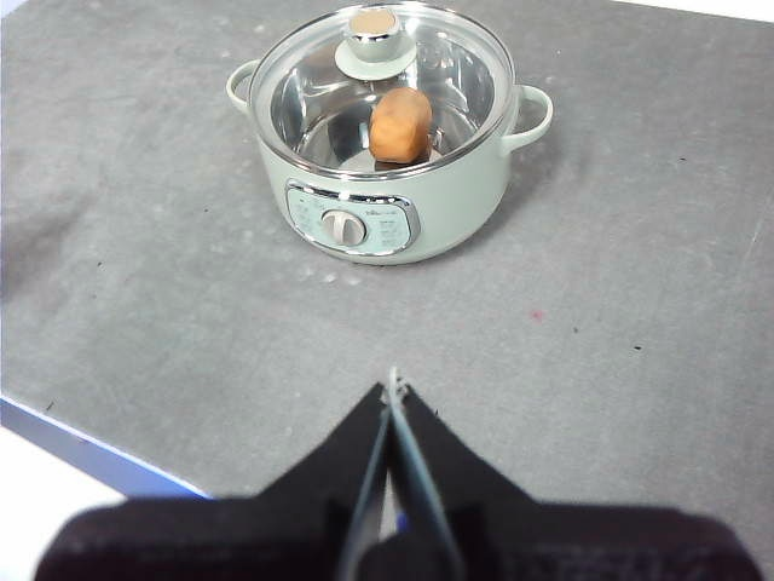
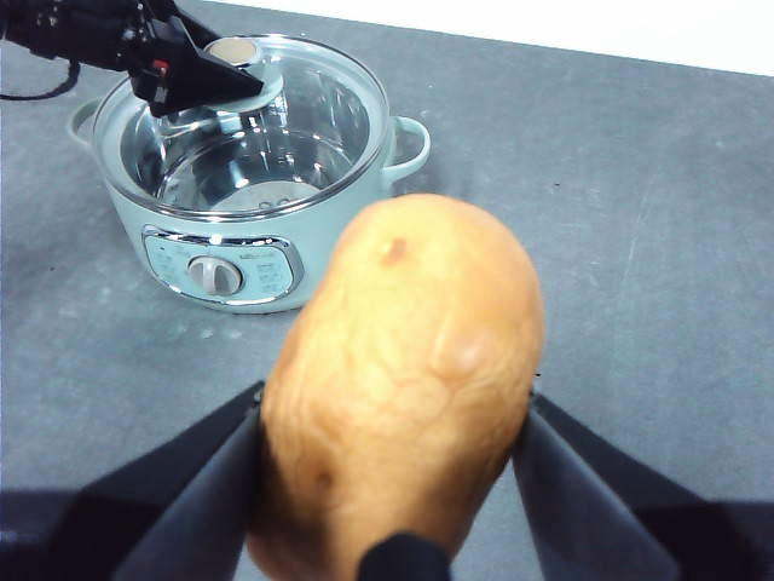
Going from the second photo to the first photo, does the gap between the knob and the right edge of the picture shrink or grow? Shrink.
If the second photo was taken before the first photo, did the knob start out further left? Yes.
